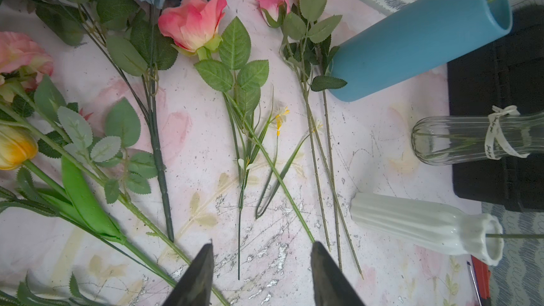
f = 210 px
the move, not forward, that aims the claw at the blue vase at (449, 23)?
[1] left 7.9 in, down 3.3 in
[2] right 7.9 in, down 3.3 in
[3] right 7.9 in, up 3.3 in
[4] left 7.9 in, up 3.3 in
3
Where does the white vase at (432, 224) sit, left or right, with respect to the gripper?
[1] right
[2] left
1
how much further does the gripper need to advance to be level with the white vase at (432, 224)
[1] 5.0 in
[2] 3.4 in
1
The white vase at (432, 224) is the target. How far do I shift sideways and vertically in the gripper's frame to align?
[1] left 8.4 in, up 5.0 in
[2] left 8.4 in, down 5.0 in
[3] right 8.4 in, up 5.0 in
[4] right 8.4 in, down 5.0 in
4
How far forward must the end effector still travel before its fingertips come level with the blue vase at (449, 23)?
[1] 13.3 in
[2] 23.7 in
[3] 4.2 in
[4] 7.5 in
4
